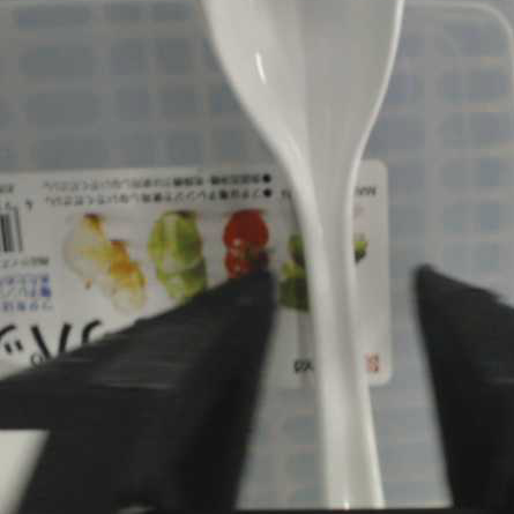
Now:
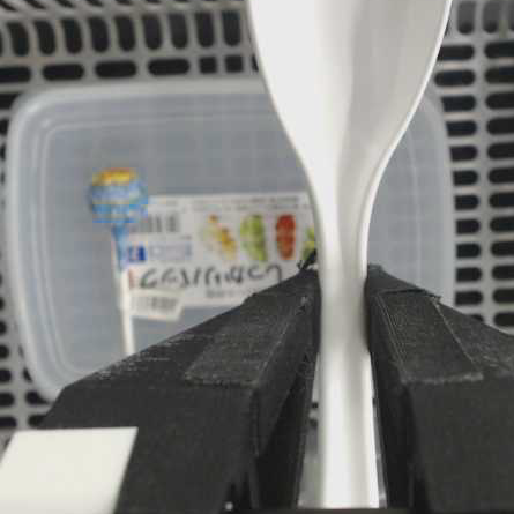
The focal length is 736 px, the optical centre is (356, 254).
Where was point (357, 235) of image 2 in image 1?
moved
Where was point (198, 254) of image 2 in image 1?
[64, 295]
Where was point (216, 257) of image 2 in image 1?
[103, 300]
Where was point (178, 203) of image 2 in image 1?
[18, 189]
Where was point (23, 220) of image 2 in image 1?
out of view
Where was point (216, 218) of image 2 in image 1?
[99, 221]
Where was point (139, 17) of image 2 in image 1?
out of view
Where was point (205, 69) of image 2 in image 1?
out of view
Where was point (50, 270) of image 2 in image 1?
out of view
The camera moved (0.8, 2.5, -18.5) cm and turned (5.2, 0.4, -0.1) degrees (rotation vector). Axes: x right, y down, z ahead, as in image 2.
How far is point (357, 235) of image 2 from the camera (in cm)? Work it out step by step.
Same point in image 1: it moved, so can't triangulate
Depth by eye ≈ 16.0 cm
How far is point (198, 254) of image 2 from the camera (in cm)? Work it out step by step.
Same point in image 1: (64, 295)
Lens distortion: small
Without the rotation = (64, 295) rotated by (-5.2, -0.4, 0.1) degrees = (55, 362)
Parallax in x = 55 - 198 = -143 px
Pixels from centre = 55 - 356 = -301 px
Depth = (focal length * move right - pixels from centre * move ahead) / parallax = (736 * 0.8 - (-301) * (-18.5)) / (-143) = (588.8 - 5568.5) / (-143) = -4979.7 / (-143) = 34.8 cm
